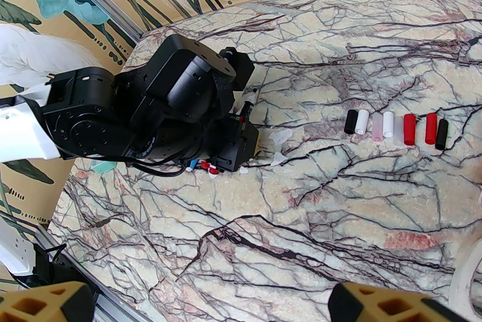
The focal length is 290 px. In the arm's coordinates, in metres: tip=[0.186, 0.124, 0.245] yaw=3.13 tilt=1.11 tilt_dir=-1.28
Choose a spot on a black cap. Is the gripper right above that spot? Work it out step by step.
Black cap: pixel (352, 114)
Spot straight below the gripper: (331, 283)
Offset right in the image ≈ 0.065 m
Offset up in the image ≈ 0.207 m
Image right, in the arm's axes = (cos(yaw), sin(yaw)) = (cos(3.13), sin(3.13)) = (-1.000, 0.012)
Image up, in the arm's axes = (-sin(yaw), cos(yaw)) = (-0.012, -1.000)
Move = offset right × image right + offset up × image up = 0.065 × (-1.000, 0.012) + 0.207 × (-0.012, -1.000) = (-0.067, -0.206) m
Target = tip + move = (0.186, 0.124) + (-0.067, -0.206) = (0.119, -0.082) m
Distance to move = √((-0.067)² + (-0.206)²) = 0.217 m
Lined up (within 0.02 m)? 0.217 ≥ 0.02, so no
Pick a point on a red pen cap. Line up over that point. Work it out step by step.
Red pen cap: pixel (409, 120)
Spot straight below the gripper: (331, 283)
Offset right in the image ≈ 0.138 m
Offset up in the image ≈ 0.171 m
Image right, in the arm's axes = (cos(yaw), sin(yaw)) = (cos(3.13), sin(3.13)) = (-1.000, 0.012)
Image up, in the arm's axes = (-sin(yaw), cos(yaw)) = (-0.012, -1.000)
Move = offset right × image right + offset up × image up = 0.138 × (-1.000, 0.012) + 0.171 × (-0.012, -1.000) = (-0.140, -0.169) m
Target = tip + move = (0.186, 0.124) + (-0.140, -0.169) = (0.046, -0.045) m
Distance to move = √((-0.140)² + (-0.169)²) = 0.219 m
Already lined up (within 0.02 m)? 0.219 ≥ 0.02, so no
